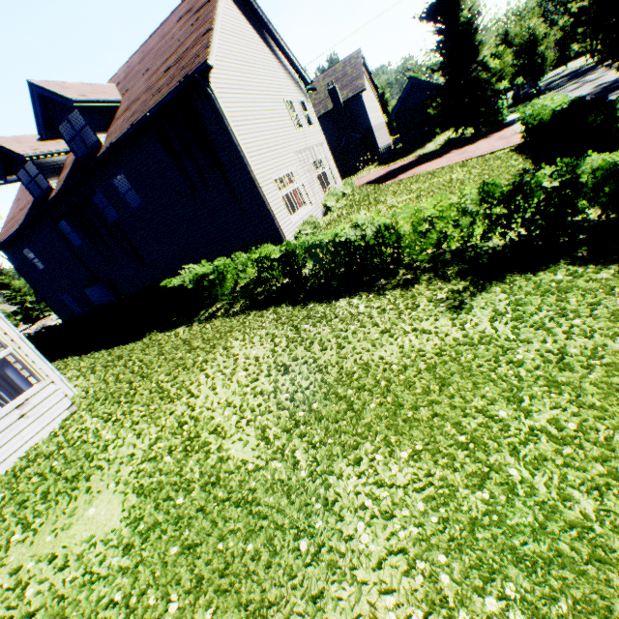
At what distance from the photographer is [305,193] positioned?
16.1m

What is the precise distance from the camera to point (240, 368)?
21.5 ft

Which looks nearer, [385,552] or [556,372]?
[385,552]

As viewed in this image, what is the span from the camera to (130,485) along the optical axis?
4.76 m

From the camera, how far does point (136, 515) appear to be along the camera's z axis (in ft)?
14.0

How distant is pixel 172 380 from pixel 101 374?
3.52m

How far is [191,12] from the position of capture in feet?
42.7

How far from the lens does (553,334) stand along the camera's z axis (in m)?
4.53

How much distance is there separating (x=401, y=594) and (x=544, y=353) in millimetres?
3548

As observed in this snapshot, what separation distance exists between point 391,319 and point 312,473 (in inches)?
134

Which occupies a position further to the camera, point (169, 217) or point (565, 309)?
point (169, 217)

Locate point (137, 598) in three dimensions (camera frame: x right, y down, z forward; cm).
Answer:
(-180, 303, 324)

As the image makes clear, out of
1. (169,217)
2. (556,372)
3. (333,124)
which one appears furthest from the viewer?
(333,124)

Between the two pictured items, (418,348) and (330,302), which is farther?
(330,302)

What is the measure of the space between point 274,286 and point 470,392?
7427mm

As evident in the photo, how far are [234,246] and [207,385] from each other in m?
9.12

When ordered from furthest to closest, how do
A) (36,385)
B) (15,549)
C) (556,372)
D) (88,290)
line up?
(88,290)
(36,385)
(15,549)
(556,372)

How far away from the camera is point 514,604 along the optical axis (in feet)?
7.86

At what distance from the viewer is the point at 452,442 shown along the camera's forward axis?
3631 millimetres

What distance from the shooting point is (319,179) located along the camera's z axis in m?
22.1

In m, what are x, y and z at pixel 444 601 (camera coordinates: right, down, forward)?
(1.08, 2.34, 2.49)

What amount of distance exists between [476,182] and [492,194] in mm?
7814

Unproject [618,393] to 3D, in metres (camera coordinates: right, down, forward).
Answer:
(3.55, 0.96, 3.55)
